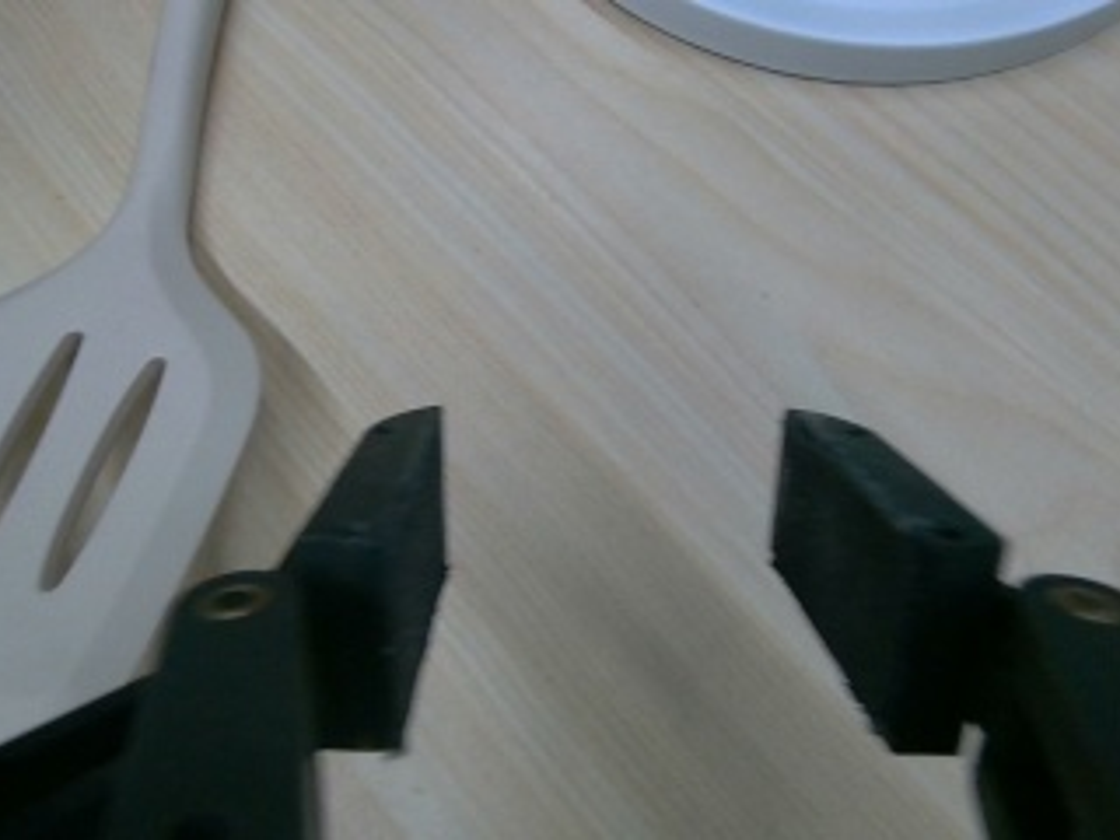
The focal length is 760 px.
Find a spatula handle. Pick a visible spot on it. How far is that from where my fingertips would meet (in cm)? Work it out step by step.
Where the fingertips would meet: at (605, 463), depth ≈ 11.2 cm
Spatula handle: at (162, 183), depth ≈ 18.0 cm
Ahead = object depth - fingertip depth = 18.0 - 11.2 = 6.8 cm
Right of the fingertips ≈ -10.0 cm
Down from the fingertips ≈ -6.3 cm
Straight-line distance = √(ahead² + right² + down²) = √(6.8² + (-10.0)² + (-6.3)²) = 13.6 cm
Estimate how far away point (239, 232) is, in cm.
18.1
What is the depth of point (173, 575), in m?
0.130
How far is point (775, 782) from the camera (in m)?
0.148
